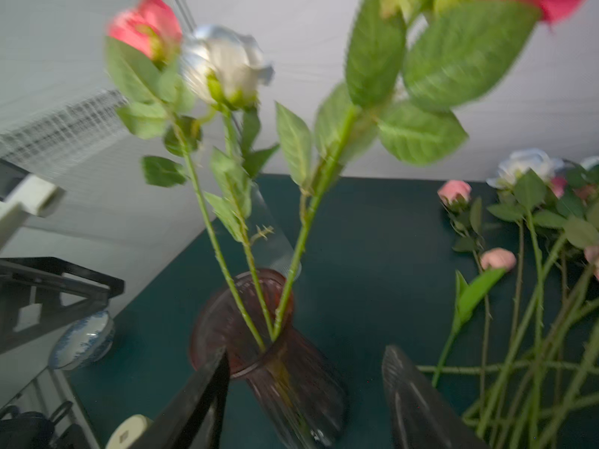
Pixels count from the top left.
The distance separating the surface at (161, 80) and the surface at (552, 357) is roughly 51 cm.
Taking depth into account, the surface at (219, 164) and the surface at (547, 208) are 51 cm apart.
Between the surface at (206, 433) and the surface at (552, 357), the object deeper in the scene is the surface at (552, 357).
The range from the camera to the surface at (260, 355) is 21 cm.
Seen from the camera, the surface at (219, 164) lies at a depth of 21 cm.
